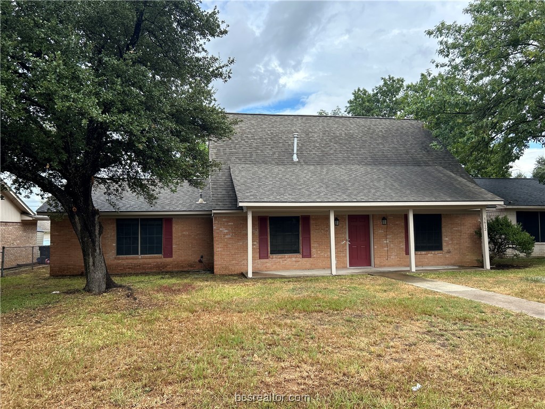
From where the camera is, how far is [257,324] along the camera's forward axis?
5992 millimetres

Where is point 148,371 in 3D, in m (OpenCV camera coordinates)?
(-1.48, 1.99, 4.14)

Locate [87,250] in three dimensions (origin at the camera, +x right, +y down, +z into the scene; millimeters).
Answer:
(-4804, 1192, 9008)

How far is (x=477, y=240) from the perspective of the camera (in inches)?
567

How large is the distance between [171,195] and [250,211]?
4887 mm

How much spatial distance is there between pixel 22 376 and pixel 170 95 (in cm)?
696

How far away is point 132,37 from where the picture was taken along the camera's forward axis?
8.48 metres

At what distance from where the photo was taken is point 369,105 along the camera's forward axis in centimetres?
3119

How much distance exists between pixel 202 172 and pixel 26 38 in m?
4.66

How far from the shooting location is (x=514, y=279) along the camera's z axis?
34.1 feet

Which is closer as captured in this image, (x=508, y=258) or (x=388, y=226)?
(x=388, y=226)

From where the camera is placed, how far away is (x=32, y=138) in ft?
23.6

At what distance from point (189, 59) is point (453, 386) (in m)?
9.19

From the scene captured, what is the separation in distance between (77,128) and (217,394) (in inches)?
252

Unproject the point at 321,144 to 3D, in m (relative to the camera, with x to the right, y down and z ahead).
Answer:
(2.29, -2.81, 16.20)

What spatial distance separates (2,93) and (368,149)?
1377 cm

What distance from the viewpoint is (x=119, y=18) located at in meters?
7.91

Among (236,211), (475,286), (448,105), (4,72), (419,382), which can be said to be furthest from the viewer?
(448,105)

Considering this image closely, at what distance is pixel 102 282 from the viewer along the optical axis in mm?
9125

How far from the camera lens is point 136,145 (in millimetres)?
7871

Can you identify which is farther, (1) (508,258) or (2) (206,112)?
(1) (508,258)

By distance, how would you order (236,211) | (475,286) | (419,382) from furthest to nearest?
1. (236,211)
2. (475,286)
3. (419,382)

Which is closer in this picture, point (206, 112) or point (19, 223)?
point (206, 112)
